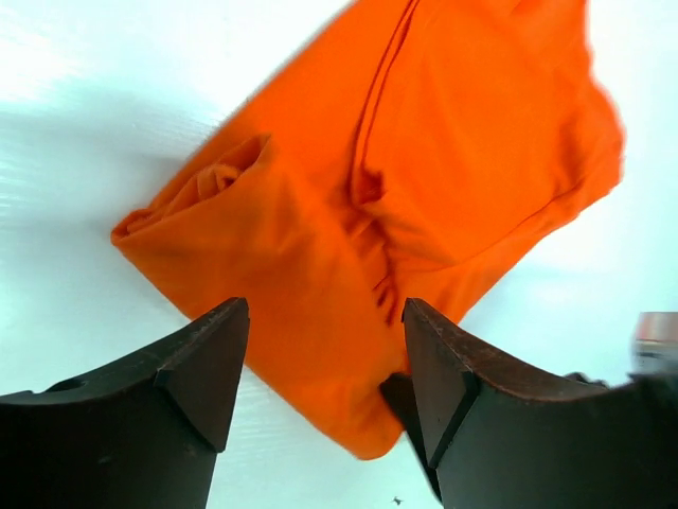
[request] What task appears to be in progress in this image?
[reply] Manipulating fabric, possibly folding it.
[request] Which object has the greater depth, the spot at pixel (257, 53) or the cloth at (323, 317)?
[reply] the cloth at (323, 317)
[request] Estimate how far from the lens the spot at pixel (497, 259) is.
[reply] about 289 mm
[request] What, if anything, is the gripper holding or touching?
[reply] It appears to be at the fabric's edge, though a firm grasp is not clear.
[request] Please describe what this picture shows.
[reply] The picture shows a bright orange piece of fabric, partly folded, lying on a pale, glossy surface, with the dark fingers of a gripper at the bottom of the frame.
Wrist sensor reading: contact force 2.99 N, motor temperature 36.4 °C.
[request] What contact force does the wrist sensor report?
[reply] 2.99 N.
